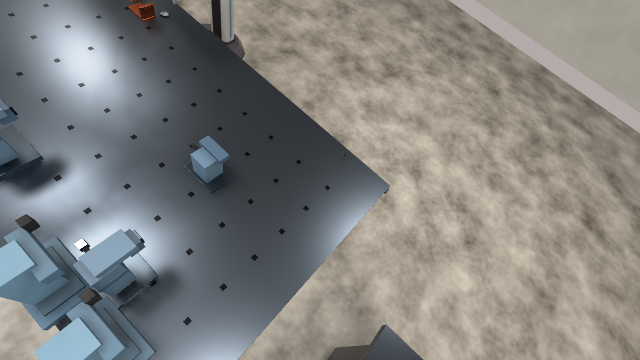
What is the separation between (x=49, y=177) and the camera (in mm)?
1235

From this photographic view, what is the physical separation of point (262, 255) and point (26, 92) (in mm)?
1296

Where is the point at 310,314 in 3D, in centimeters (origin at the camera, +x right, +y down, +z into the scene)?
(-6.2, 88.3, 202.3)

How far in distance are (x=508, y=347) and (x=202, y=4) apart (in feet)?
13.626

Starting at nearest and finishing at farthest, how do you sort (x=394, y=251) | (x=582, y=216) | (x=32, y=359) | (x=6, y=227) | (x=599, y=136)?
1. (x=6, y=227)
2. (x=32, y=359)
3. (x=394, y=251)
4. (x=582, y=216)
5. (x=599, y=136)

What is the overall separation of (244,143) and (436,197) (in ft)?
6.226

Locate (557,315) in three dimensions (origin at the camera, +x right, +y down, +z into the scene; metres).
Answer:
(1.900, 1.084, 2.465)

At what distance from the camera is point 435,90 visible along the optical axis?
11.477 ft

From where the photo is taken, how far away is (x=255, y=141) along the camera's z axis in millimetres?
1555

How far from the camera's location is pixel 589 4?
160.01 inches

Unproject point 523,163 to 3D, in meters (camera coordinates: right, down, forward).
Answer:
(2.150, -0.174, 3.255)

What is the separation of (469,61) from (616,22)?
1999 millimetres

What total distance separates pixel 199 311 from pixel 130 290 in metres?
0.249

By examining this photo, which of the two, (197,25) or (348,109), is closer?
(197,25)

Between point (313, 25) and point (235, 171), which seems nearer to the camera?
point (235, 171)

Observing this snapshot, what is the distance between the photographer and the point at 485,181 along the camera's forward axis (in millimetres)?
2993

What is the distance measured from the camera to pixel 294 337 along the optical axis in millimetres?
1934

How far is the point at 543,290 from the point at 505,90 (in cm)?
244.9

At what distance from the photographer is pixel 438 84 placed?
11.700ft

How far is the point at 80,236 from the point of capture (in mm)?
1159

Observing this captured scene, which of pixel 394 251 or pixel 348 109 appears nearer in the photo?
pixel 394 251

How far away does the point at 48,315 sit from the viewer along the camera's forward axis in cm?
100.0

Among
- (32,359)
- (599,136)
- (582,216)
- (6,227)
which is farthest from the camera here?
(599,136)
